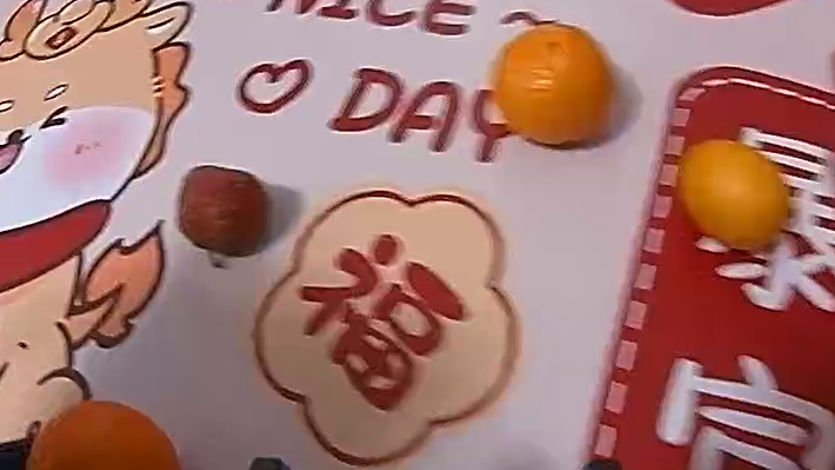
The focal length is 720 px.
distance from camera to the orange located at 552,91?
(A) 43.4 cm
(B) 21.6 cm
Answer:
B
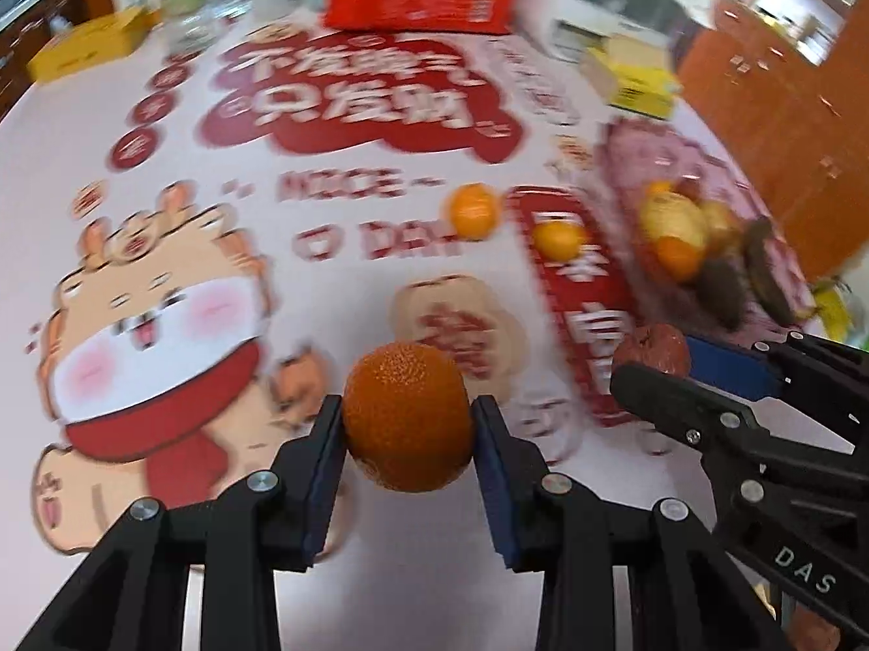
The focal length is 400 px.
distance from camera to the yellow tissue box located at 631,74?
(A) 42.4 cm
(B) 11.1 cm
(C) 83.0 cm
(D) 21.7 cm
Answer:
A
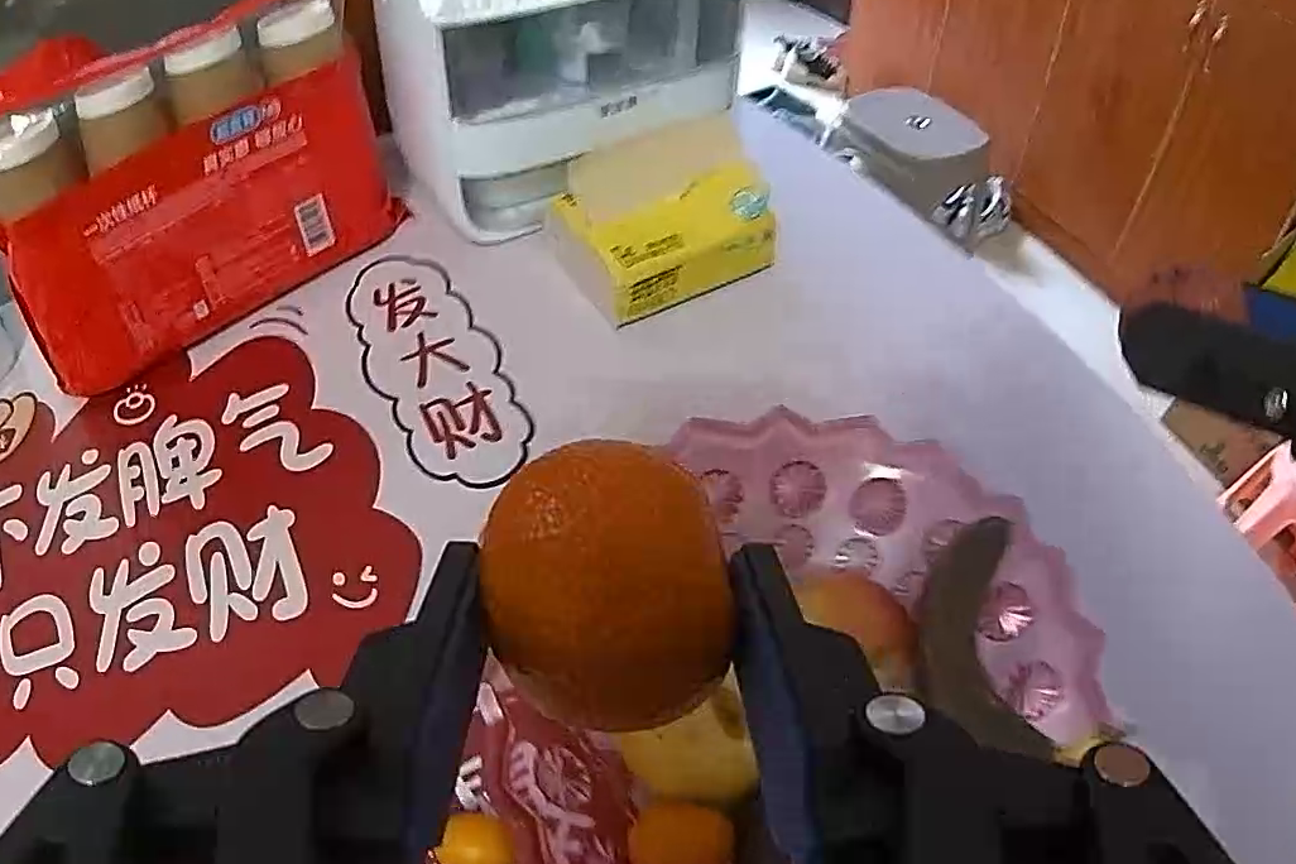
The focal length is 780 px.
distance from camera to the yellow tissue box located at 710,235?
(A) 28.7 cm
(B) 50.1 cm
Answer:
B
